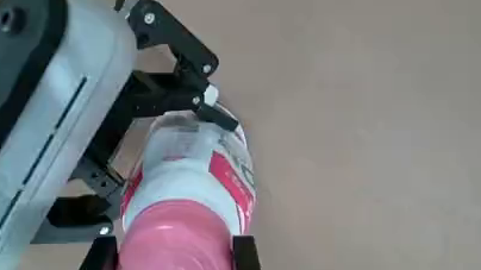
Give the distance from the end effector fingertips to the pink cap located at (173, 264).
~1.2 cm
